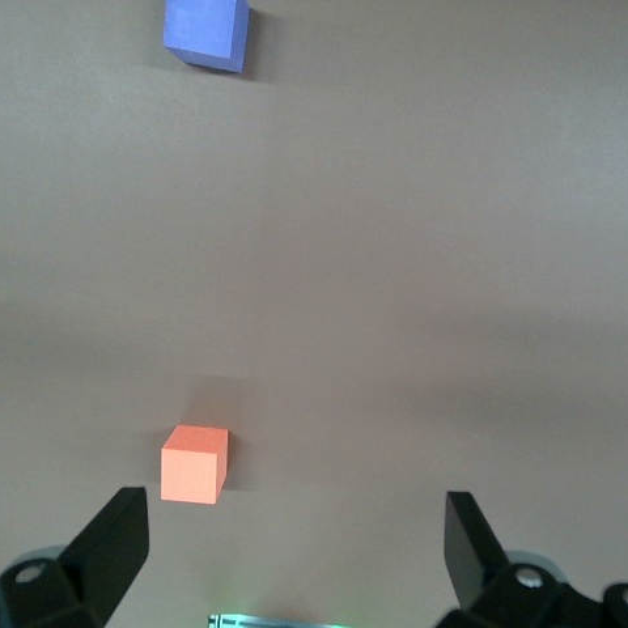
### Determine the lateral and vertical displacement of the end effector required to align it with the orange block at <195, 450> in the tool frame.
You'd move 13.6 centimeters left and 13.0 centimeters down.

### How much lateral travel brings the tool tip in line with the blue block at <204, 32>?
It comes to 9.9 centimeters left.

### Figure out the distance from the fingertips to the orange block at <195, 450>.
About 41.8 centimeters.

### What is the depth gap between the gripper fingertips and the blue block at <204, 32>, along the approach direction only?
The blue block at <204, 32>: 30.6 centimeters.

